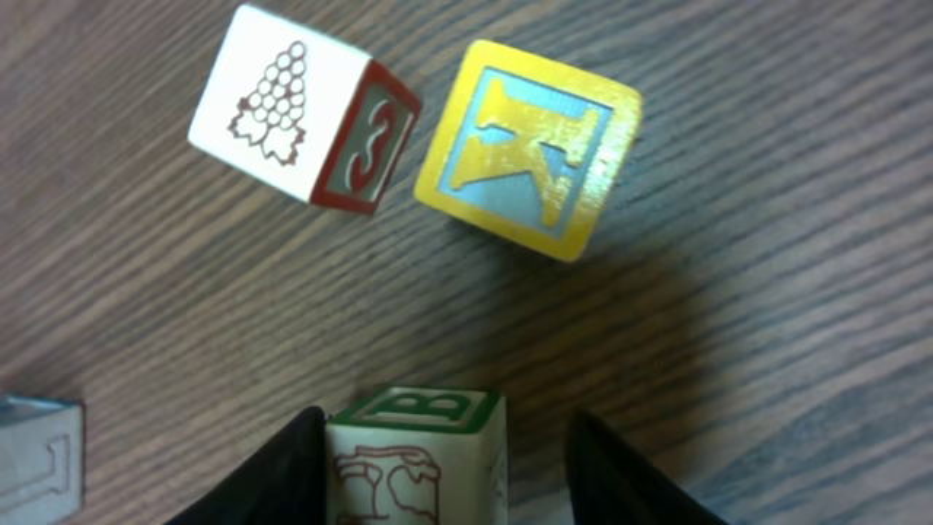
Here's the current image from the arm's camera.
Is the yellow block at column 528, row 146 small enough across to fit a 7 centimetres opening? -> Yes
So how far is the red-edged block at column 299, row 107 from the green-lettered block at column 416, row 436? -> 6.4 centimetres
